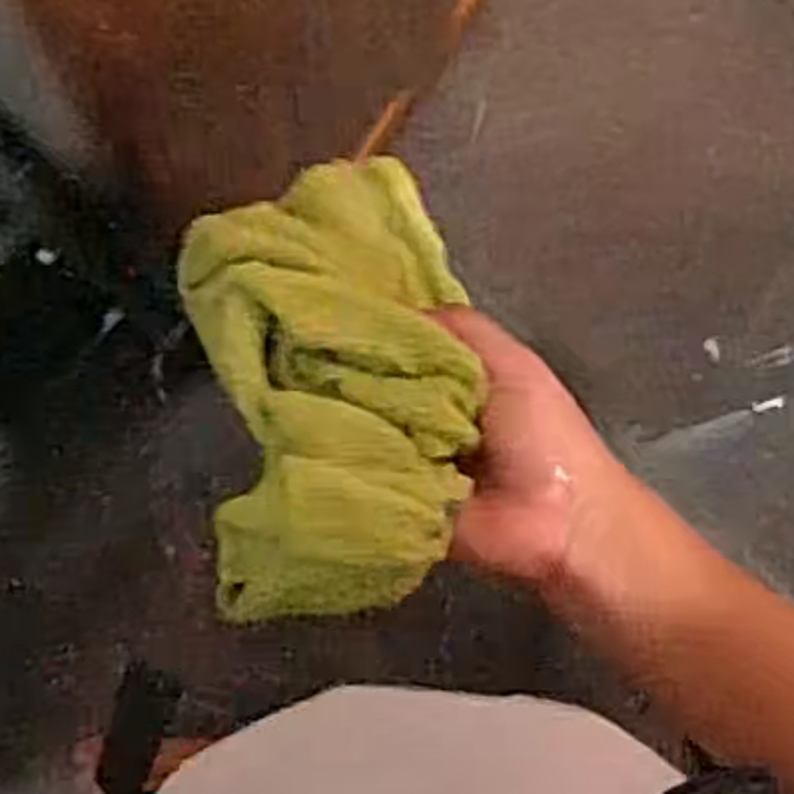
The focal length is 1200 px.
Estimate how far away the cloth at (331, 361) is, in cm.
42.0
